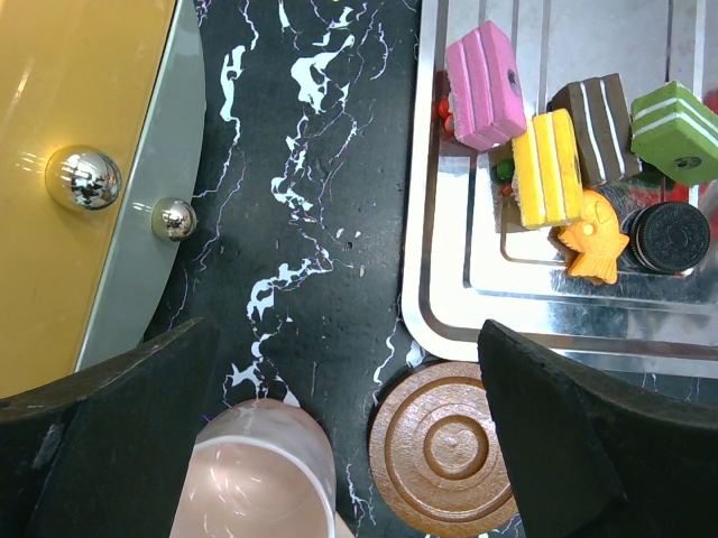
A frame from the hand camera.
1. To reach the pink cup, what x, y, z offset in inches should be added to the fingertip position? Axes are the camera's: x right, y up, z forward.
(-2.3, -4.3, 4.8)
2. What are the components, in inches, of the vector that starts at the fingertips and ends at the sweets? Use camera axes x right, y up, z forward.
(4.5, 3.1, 4.1)
